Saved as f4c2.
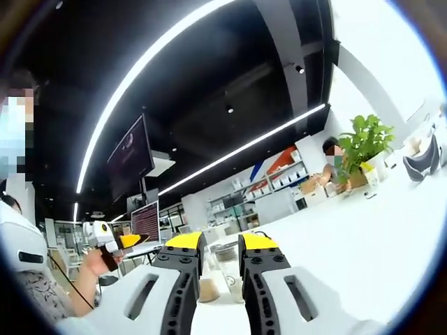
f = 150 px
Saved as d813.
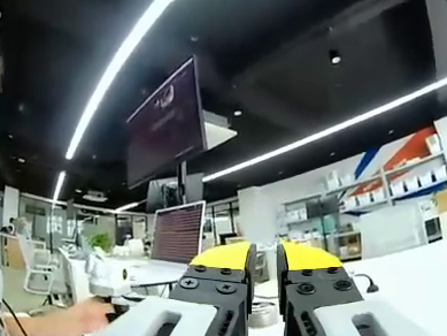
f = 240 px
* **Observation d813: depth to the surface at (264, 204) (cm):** 643.1
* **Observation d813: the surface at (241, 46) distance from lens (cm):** 272.1
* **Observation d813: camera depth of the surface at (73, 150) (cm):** 453.0
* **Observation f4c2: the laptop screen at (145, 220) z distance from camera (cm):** 77.7
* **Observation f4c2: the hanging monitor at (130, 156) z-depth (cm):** 78.9
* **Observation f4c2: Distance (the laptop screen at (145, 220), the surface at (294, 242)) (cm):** 81.4
